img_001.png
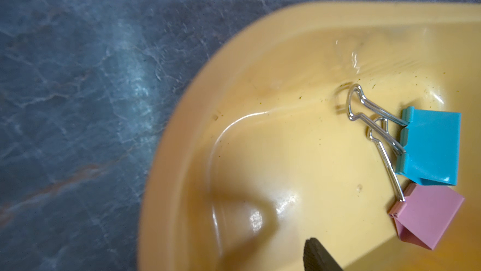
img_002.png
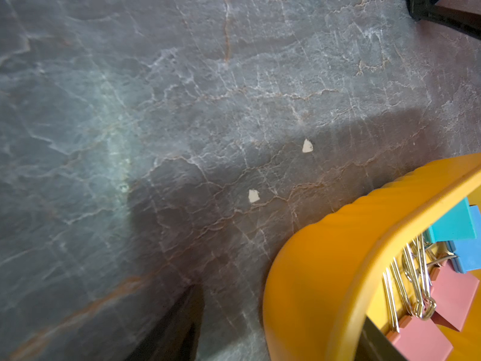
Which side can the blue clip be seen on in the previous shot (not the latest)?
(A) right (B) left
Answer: (A)
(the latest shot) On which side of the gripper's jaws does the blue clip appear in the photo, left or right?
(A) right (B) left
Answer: (A)
